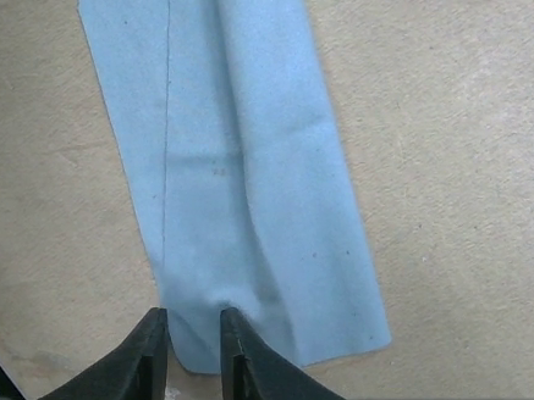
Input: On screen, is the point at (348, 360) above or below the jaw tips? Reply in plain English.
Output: The point at (348, 360) appears below the jaw tips in the 2D image.
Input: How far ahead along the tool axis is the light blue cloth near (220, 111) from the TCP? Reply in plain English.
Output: Projected onto the approach axis, the distance from the fingertips to the light blue cloth near (220, 111) comes to 4.2cm.
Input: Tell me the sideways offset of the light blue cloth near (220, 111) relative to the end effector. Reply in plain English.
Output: Measured left/right from the fingertips, the light blue cloth near (220, 111) sits 0.8cm to the right.
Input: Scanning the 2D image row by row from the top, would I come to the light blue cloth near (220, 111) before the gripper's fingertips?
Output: Yes.
